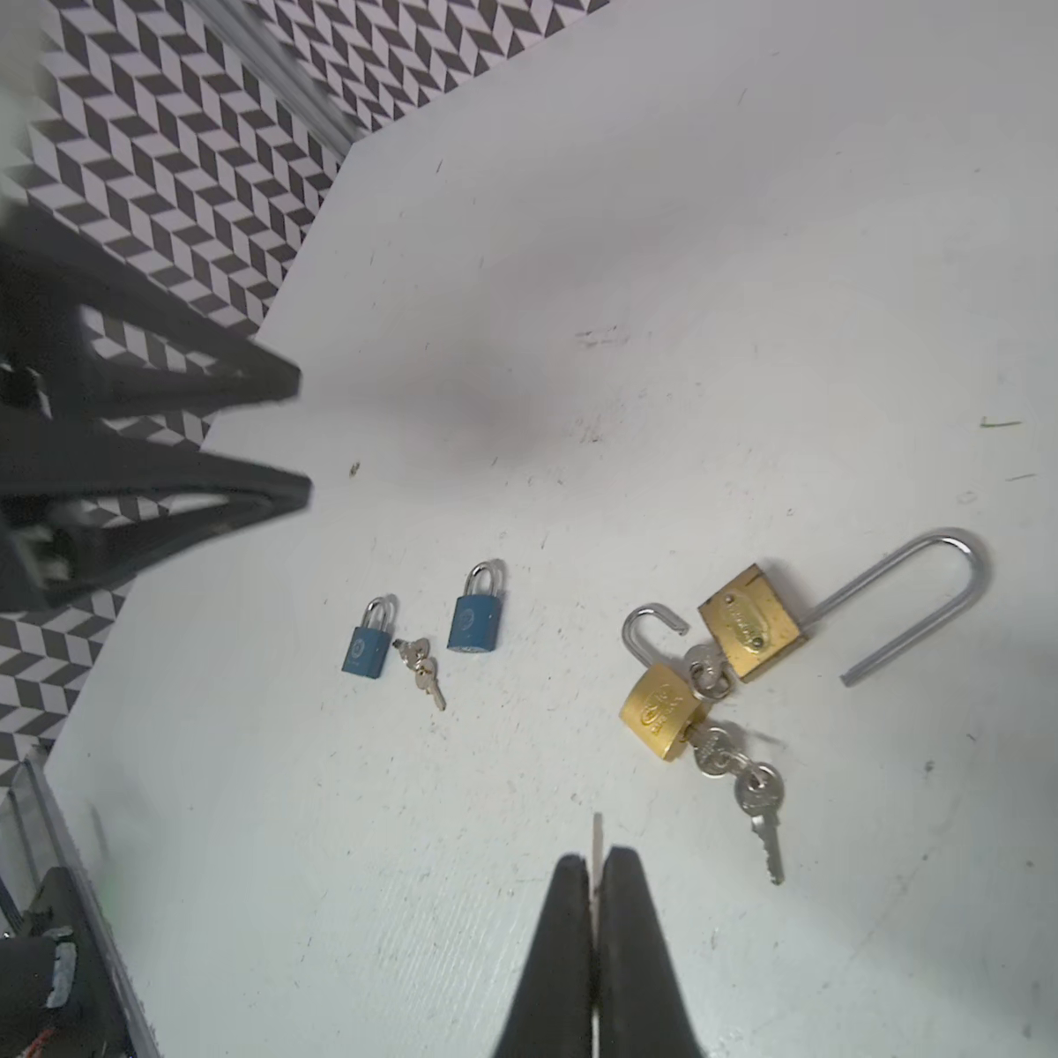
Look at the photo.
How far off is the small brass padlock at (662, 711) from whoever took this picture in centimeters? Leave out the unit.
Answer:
20.4
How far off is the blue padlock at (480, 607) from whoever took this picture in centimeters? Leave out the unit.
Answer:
27.5
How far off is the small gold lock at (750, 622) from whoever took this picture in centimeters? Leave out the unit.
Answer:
19.7
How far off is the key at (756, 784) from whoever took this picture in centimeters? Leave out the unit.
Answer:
18.7
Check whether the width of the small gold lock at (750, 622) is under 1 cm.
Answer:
nope
